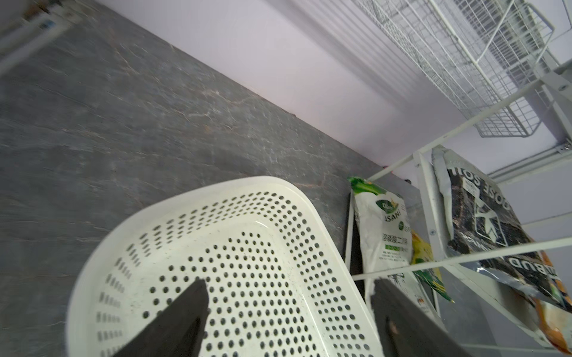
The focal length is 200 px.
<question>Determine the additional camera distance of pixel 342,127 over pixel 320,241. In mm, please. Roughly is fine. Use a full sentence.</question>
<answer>Subtracting the depth of pixel 320,241 from that of pixel 342,127 gives 274 mm.</answer>
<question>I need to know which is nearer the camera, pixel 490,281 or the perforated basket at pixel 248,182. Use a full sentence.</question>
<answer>From the camera's viewpoint, the closer of pixel 490,281 and the perforated basket at pixel 248,182 is the perforated basket at pixel 248,182.</answer>
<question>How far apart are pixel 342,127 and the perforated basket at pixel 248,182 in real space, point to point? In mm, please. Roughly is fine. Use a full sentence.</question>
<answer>Going straight from pixel 342,127 to the perforated basket at pixel 248,182 covers 391 mm.</answer>
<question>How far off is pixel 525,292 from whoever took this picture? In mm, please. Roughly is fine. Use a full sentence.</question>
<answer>Measured from the camera, pixel 525,292 is 247 mm away.</answer>
